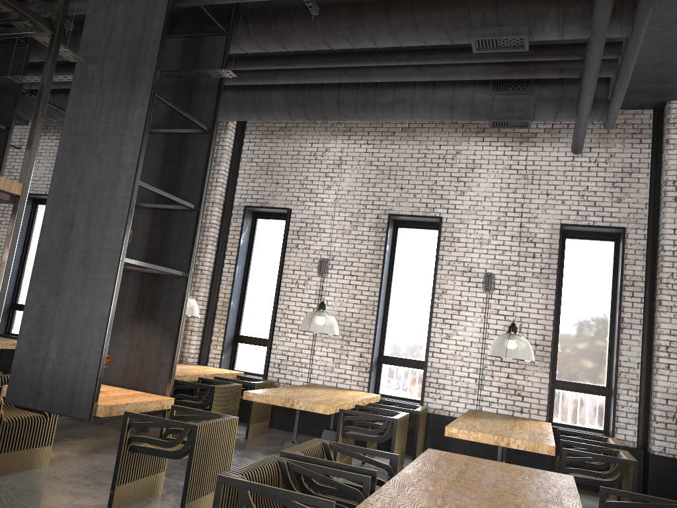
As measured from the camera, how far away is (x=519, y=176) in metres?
8.27

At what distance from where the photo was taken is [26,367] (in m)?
4.59

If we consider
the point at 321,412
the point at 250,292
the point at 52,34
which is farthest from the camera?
the point at 250,292

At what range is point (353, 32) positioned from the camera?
18.3 ft

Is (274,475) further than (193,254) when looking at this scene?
No

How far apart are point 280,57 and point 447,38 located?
2.31 meters

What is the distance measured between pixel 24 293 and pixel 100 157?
7.73 meters

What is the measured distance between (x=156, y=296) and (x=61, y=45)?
2388 millimetres

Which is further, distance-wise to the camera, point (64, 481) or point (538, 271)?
point (538, 271)

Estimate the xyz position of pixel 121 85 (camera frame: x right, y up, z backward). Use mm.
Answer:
(-1781, 1285, -4820)

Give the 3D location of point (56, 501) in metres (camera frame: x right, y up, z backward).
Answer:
(-2.12, -1.94, -4.40)

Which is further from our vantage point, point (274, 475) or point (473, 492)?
point (274, 475)

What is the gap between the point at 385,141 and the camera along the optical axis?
9021mm

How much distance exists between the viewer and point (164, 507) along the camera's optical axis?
4.59 m

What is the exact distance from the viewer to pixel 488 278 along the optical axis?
802 cm

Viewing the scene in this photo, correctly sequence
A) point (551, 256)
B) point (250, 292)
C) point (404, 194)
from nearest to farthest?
point (551, 256)
point (404, 194)
point (250, 292)

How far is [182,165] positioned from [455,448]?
513 cm

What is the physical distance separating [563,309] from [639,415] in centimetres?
159

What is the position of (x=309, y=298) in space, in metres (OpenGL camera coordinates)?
(-0.45, -0.86, -8.95)

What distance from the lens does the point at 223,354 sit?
9.18 metres

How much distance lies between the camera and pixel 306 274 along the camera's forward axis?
903 cm

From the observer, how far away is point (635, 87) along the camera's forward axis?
24.0ft

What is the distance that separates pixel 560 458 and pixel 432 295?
9.36 ft
